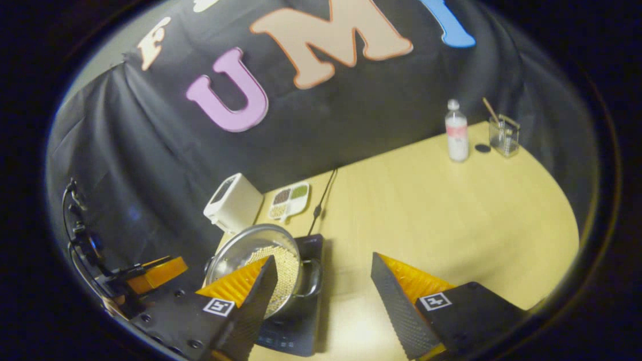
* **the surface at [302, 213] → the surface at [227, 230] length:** 27.6 cm
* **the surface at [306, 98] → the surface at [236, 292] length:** 52.9 cm
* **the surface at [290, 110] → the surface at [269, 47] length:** 23.1 cm
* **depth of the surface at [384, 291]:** 10.1 cm
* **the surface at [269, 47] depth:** 36.3 cm
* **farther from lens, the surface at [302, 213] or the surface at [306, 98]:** The surface at [302, 213]
